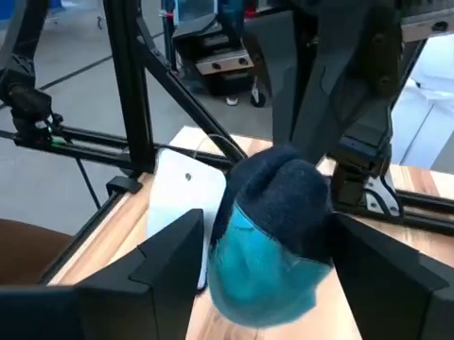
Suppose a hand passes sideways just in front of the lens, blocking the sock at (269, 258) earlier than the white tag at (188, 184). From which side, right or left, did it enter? right
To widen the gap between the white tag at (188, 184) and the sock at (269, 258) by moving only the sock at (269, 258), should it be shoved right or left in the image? right
